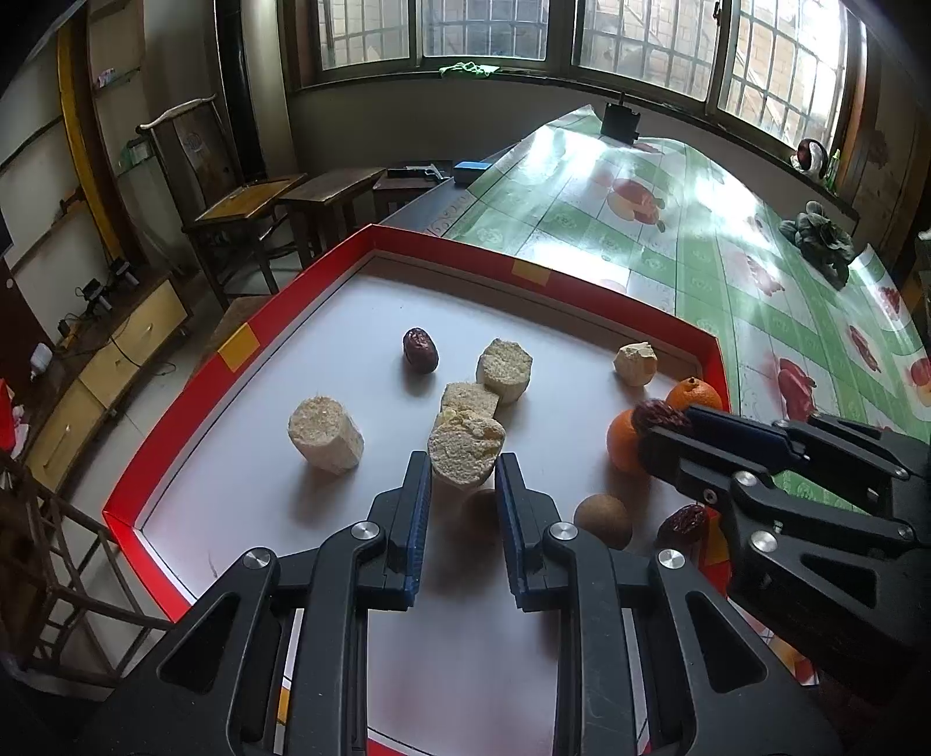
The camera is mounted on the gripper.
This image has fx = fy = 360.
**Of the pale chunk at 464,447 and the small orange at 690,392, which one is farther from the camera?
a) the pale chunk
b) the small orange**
b)

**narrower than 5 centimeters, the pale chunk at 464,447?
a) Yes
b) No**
a)

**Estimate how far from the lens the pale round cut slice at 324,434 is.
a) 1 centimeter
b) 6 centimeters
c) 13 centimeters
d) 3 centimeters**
c)

